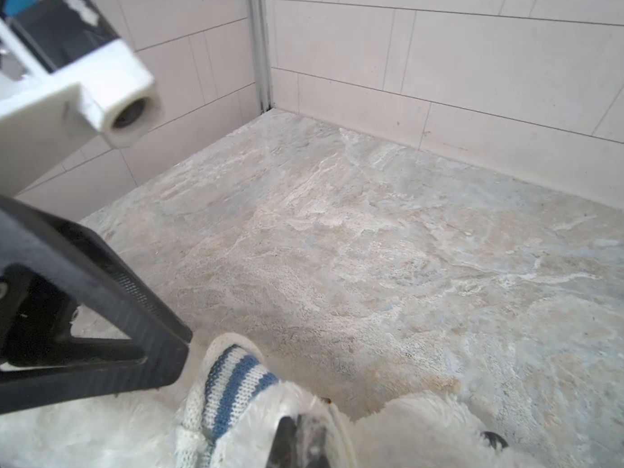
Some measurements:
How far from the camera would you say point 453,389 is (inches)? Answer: about 11.6 in
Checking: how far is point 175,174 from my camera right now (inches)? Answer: about 22.2 in
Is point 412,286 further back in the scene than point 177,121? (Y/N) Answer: N
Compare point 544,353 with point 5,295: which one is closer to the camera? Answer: point 5,295
